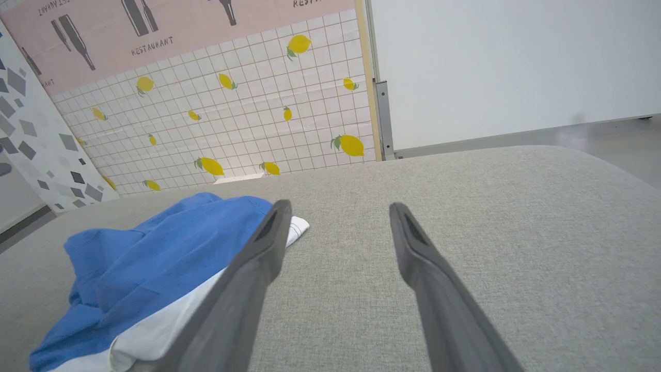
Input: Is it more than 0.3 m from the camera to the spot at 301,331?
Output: no
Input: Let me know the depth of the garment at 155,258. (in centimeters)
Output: about 21.6 cm
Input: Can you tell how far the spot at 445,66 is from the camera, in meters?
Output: about 0.921 m
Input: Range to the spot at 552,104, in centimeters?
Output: about 93.4 cm
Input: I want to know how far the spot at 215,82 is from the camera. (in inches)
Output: about 34.5 in
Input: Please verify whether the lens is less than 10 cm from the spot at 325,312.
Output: no
